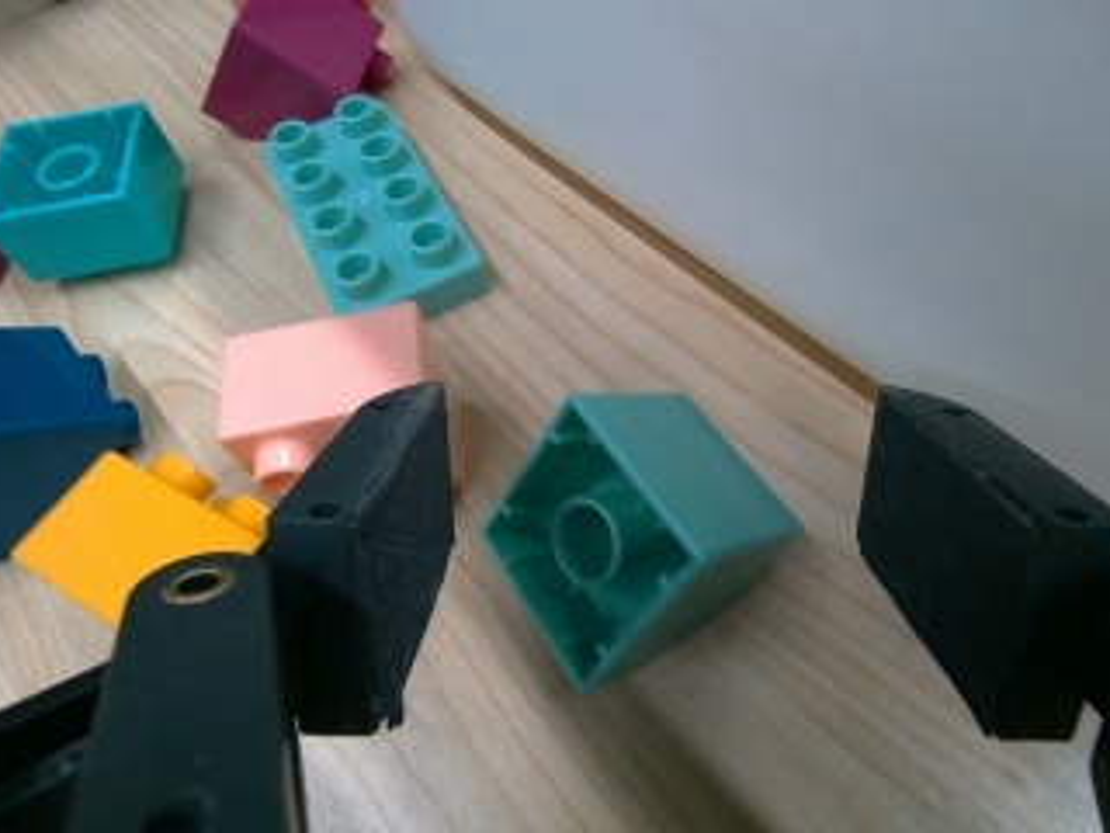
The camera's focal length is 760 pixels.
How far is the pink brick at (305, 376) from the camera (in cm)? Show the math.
True size ≈ 3.2 cm
Edges: (224, 442), (392, 307)
Size in pixels = √((392 - 224)² + (442 - 307)²) = 216 px
Distance = focal length × true size / size in pixels = 760 × 3.2 / 216 = 11.3 cm
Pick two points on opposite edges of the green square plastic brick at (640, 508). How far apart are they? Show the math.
True size ≈ 4.5 cm
Edges: (528, 608), (723, 436)
Size in pixels = √((723 - 528)² + (608 - 436)²) = 260 px
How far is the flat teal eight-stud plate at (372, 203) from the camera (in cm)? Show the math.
True size ≈ 3.0 cm
Edges: (306, 247), (434, 183)
Size in pixels = √((434 - 306)² + (247 - 183)²) = 143 px
Distance = focal length × true size / size in pixels = 760 × 3.0 / 143 = 15.9 cm
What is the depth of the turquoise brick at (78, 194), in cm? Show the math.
True size ≈ 3.7 cm
Edges: (64, 117), (93, 274)
Size in pixels = √((93 - 64)² + (274 - 117)²) = 160 px
Distance = focal length × true size / size in pixels = 760 × 3.7 / 160 = 17.6 cm
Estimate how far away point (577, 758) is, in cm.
11.3
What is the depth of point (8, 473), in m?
0.127
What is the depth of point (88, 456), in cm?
13.7
